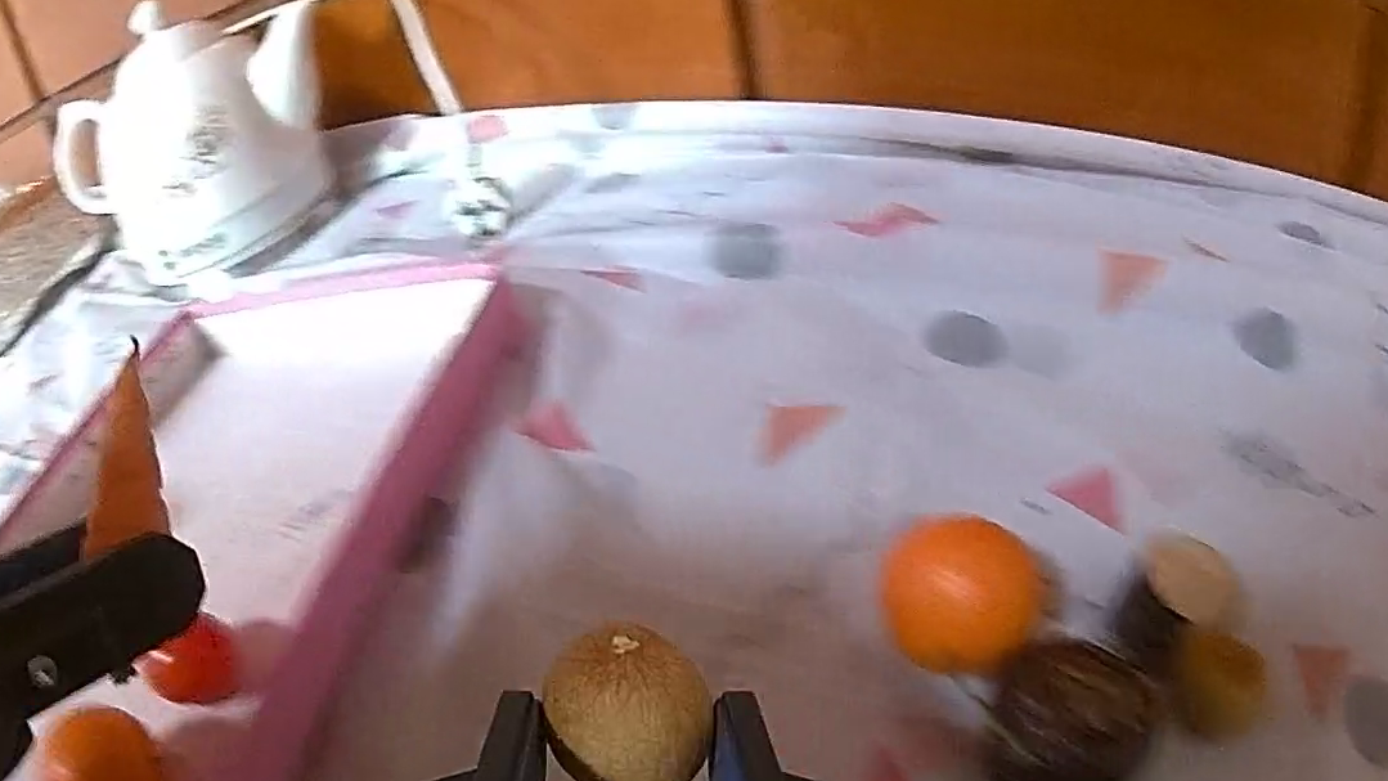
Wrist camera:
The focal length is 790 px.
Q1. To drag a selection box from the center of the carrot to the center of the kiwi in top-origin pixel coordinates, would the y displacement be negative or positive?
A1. positive

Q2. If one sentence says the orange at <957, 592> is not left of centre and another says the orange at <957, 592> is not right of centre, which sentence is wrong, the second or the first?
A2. the second

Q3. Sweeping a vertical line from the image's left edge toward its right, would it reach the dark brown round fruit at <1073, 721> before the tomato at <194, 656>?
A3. no

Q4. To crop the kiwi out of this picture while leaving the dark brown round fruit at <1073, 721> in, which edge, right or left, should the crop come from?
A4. left

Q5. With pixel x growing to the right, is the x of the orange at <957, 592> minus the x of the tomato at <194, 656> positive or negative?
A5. positive

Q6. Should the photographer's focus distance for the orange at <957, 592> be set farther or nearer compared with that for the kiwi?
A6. farther

